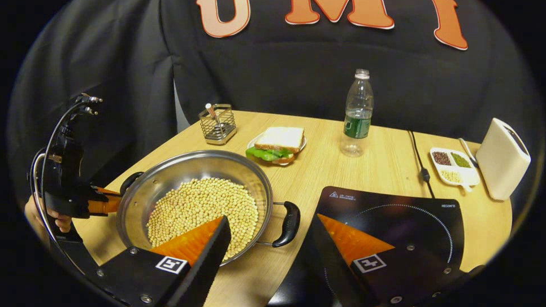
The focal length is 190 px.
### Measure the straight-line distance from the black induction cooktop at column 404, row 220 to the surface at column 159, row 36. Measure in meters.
1.104

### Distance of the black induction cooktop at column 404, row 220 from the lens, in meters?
0.182

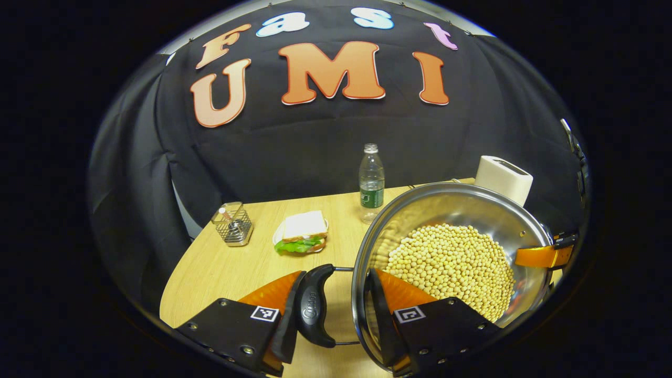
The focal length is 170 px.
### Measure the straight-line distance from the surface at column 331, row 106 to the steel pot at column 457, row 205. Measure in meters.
0.492

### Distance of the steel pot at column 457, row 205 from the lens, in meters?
0.197

